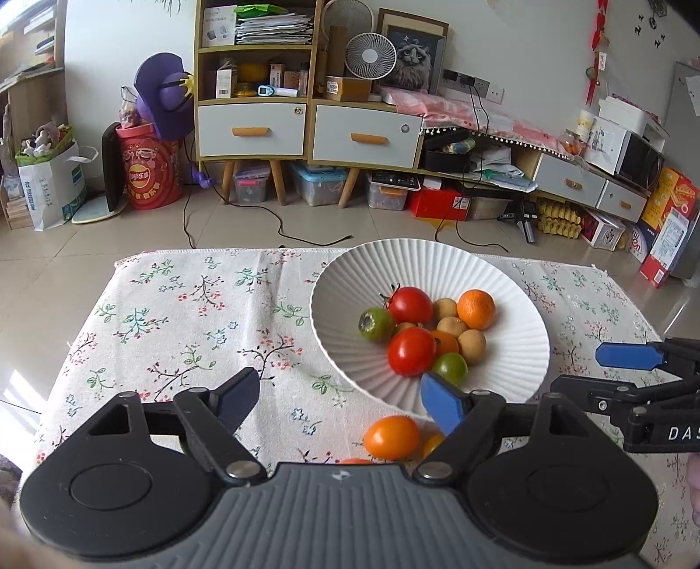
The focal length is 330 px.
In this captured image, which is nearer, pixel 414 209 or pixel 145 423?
pixel 145 423

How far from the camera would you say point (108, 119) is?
3.274 feet

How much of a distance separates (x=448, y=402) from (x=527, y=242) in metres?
1.374

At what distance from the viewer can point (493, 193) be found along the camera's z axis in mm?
1193

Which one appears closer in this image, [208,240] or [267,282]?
[267,282]

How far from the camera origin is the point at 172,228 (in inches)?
39.61

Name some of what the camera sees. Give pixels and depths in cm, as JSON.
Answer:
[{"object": "floral cloth", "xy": [175, 315], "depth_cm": 28.6}, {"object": "white ribbed plate", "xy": [516, 363], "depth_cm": 24.0}, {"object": "orange mandarin", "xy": [476, 309], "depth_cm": 26.7}]

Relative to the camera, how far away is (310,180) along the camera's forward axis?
1127 millimetres

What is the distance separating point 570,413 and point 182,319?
0.303 metres

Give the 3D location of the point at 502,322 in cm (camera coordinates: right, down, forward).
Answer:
(15.5, 2.2, 28.4)

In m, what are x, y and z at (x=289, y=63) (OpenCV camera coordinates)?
(-0.185, -0.873, 0.963)

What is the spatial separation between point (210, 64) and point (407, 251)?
1.024 m

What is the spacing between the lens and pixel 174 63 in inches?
33.29

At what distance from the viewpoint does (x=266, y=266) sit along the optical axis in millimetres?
348

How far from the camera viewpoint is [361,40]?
868mm

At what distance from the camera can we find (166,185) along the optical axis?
42.59 inches

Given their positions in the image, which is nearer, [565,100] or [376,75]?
[376,75]

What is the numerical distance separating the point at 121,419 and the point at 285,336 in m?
0.207
